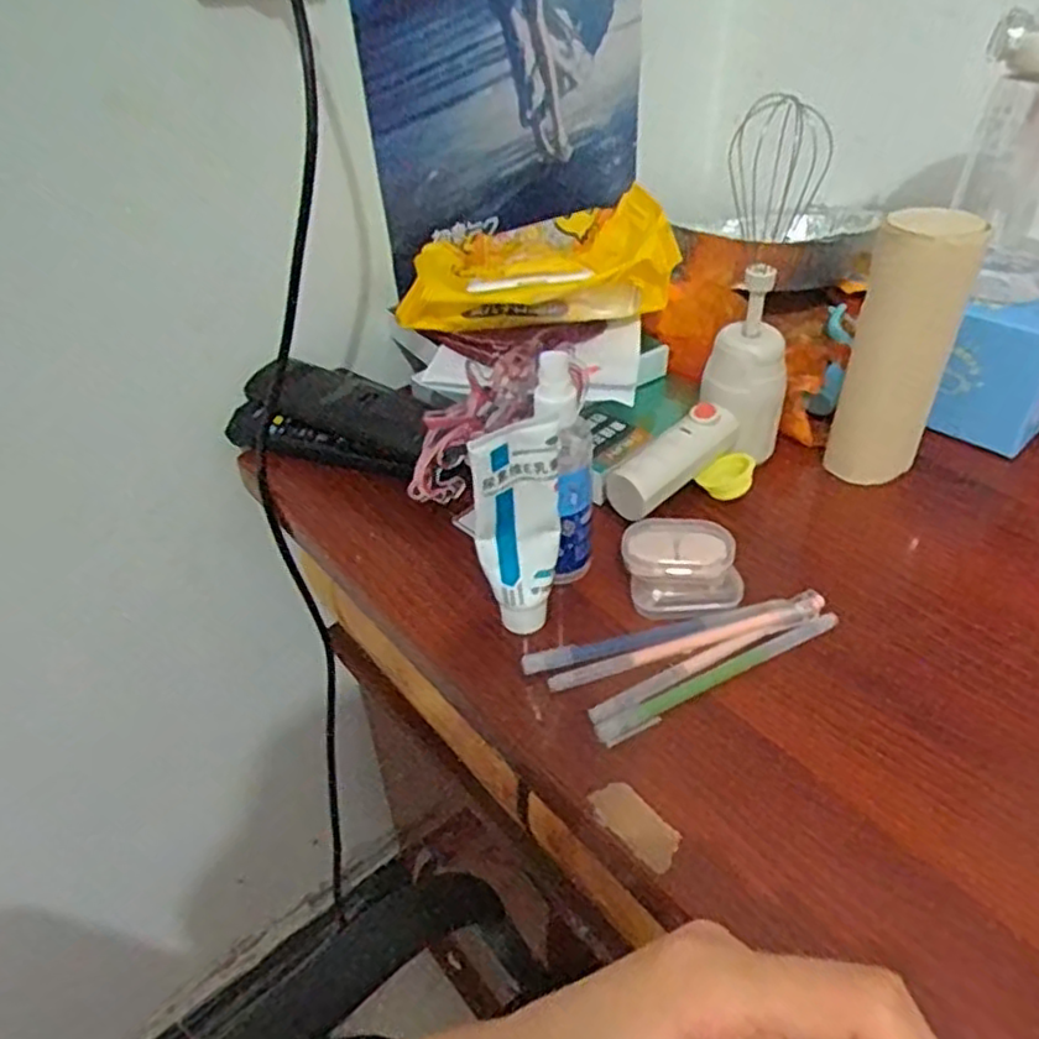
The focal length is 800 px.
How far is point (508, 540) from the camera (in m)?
0.398
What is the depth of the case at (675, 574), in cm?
44.8
